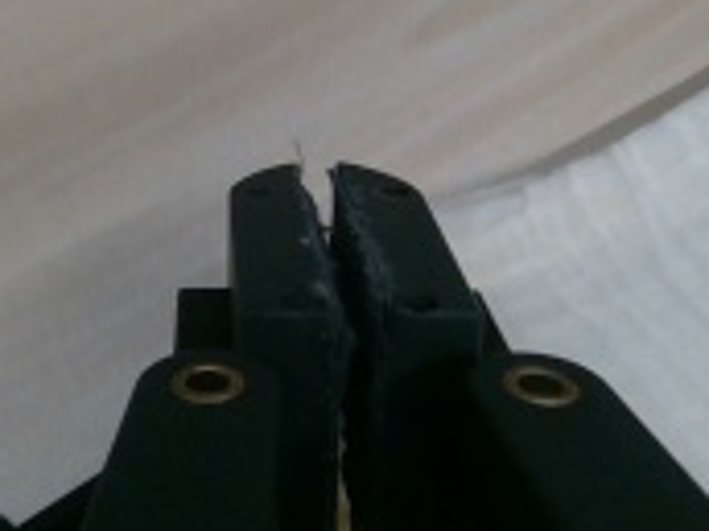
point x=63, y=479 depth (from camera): 12.1 cm.
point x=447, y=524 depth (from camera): 8.3 cm.
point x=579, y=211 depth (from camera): 15.1 cm.
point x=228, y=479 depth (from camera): 6.3 cm.
